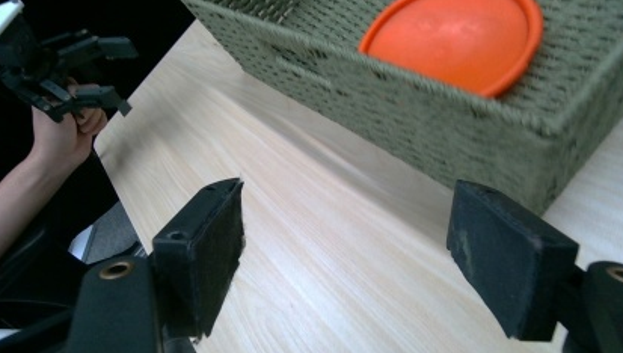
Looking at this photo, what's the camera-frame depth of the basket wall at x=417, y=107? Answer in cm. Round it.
18cm.
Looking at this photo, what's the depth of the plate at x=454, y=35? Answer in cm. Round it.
28cm.
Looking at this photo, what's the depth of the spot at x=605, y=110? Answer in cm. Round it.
16cm.
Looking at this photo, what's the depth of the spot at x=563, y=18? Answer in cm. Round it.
26cm.
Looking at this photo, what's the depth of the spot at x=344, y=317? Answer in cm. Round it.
25cm.
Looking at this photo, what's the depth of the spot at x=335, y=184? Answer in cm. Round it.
30cm.
